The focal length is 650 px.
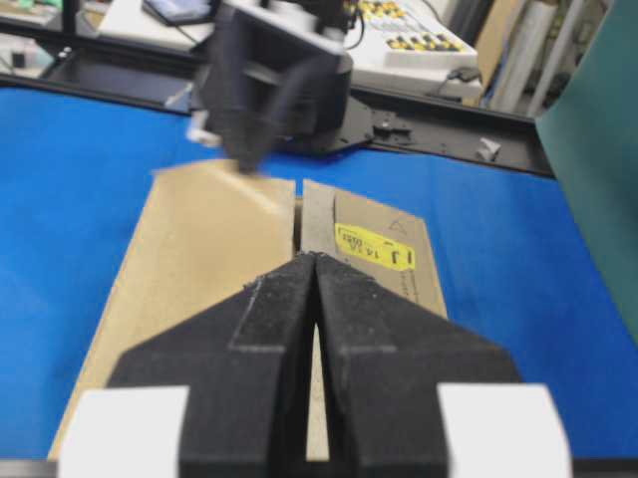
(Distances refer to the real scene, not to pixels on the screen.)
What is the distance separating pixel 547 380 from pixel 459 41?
854 mm

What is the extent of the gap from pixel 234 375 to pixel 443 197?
0.682 meters

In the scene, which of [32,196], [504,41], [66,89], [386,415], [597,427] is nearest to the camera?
[386,415]

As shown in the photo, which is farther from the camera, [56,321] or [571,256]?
[571,256]

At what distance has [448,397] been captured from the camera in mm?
83

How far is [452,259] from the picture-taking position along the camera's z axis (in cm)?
65.4

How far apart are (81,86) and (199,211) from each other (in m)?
0.475

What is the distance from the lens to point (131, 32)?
3.334 feet

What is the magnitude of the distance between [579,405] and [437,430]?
502 mm

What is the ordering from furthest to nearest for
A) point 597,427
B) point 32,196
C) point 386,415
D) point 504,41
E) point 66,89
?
point 504,41, point 66,89, point 32,196, point 597,427, point 386,415

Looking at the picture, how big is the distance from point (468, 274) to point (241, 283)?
1.030 feet

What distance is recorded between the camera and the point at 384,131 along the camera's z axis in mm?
851

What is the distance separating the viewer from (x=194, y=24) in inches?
43.10

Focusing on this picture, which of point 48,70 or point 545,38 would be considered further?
point 545,38

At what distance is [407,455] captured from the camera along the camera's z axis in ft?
0.257

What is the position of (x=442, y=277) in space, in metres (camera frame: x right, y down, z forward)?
(0.124, 0.029, 0.628)

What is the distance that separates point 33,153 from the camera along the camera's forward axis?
66.9cm

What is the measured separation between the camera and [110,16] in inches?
41.50

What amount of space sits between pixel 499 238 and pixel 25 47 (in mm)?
716

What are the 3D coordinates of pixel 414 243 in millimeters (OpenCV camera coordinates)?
(73, -3, 476)

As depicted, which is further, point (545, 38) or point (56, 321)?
point (545, 38)

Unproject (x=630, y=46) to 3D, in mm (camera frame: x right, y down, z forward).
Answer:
(354, -226, 725)

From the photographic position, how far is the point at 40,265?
1.770 feet
